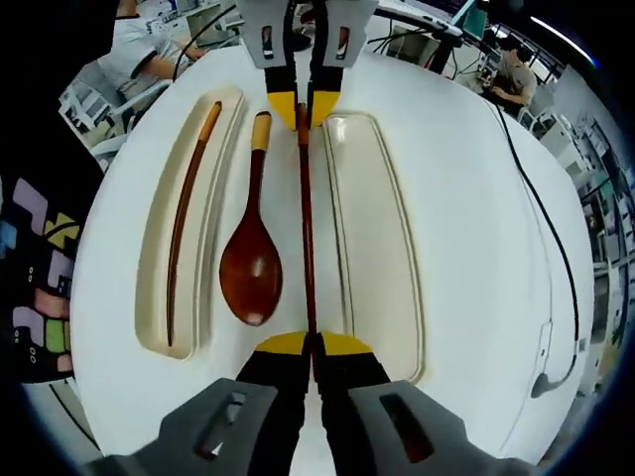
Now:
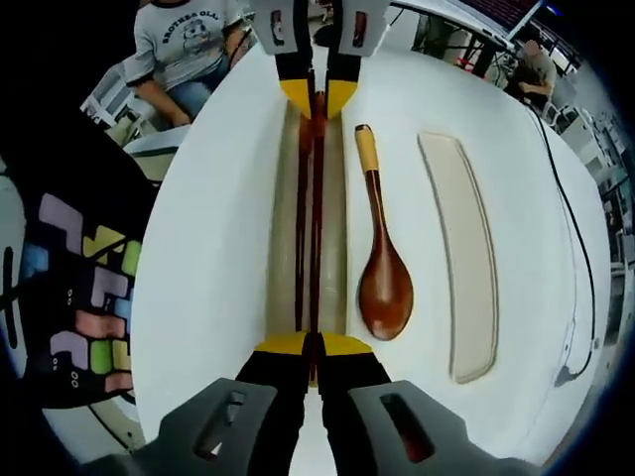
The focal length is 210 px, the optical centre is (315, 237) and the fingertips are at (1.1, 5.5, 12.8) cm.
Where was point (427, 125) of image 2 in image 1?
[340, 106]
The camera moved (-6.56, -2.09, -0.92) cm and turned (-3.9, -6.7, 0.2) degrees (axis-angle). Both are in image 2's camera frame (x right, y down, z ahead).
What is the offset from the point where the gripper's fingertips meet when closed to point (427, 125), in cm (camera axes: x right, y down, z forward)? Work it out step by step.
In image 1: (340, 106)
Lens distortion: too large to triangulate
Estimated depth: about 17.7 cm
Right of the camera: about 11.9 cm
Down from the camera: about -12.0 cm
From the fingertips = (right, down, depth) - fingertips = (11.9, -12.0, 17.7) - (1.1, 5.5, 12.8) = (10.8, -17.5, 4.9) cm
Between the fingers? no
